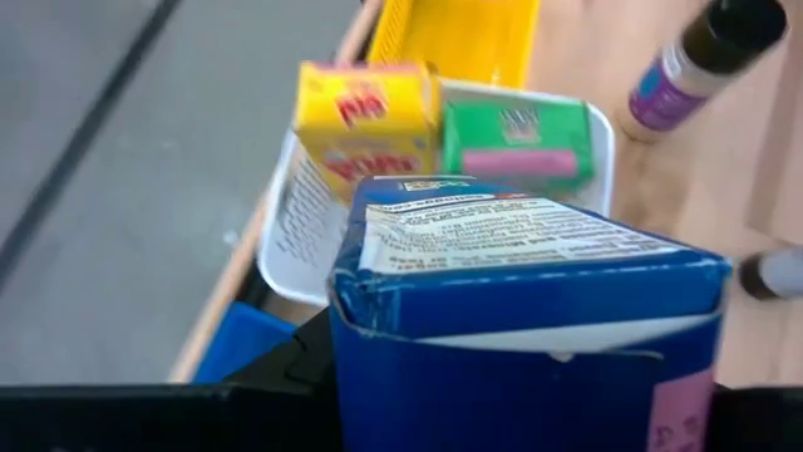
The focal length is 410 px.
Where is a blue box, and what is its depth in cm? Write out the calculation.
Pixel: (527, 289)
Opposite edges: (330, 313), (722, 313)
Apparent size = 722 - 330 = 392 px
Real size: about 4.7 cm
Depth = focal length * real size / apparent size = 410 * 4.7 / 392 = 4.9 cm
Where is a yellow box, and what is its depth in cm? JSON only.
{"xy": [365, 119], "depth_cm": 20.1}
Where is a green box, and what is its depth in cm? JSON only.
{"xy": [515, 141], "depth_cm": 19.3}
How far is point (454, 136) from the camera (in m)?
0.196
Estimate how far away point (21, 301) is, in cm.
115.7
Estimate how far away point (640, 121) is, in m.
0.309
